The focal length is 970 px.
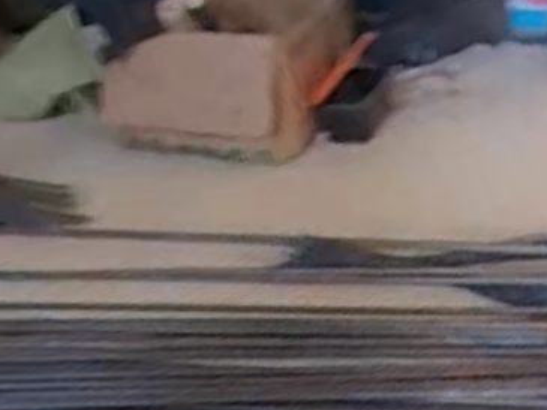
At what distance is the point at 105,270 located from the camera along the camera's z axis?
1.145 meters

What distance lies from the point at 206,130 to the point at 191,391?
0.487m

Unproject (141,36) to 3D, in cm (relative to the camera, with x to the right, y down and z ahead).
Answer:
(-17.7, -22.7, 130.3)

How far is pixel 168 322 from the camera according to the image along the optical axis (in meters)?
1.066

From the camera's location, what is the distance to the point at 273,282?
3.623 feet

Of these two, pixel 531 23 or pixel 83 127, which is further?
pixel 531 23

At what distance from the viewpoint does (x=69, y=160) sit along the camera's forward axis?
1.345 meters

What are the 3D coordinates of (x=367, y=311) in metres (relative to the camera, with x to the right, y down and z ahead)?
(0.099, 0.112, 1.027)

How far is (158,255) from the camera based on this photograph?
45.58 inches

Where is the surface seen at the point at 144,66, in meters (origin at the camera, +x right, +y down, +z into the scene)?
(-0.177, -0.190, 1.332)

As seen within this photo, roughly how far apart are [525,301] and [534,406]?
0.476ft

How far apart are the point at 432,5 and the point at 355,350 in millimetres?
935

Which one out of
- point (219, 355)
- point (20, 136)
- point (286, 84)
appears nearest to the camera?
point (219, 355)

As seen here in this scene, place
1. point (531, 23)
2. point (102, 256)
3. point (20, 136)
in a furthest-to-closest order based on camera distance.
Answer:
point (531, 23) > point (20, 136) > point (102, 256)

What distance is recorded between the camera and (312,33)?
4.566ft

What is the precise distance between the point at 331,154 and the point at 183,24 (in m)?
0.297

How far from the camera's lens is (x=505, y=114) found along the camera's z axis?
1.520 meters

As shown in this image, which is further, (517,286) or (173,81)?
(173,81)

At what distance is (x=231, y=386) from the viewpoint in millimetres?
938

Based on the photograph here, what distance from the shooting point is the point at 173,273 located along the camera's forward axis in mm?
1133

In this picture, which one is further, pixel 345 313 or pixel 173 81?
pixel 173 81

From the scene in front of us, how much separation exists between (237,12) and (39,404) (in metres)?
0.850

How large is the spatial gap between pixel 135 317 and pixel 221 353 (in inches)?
5.19
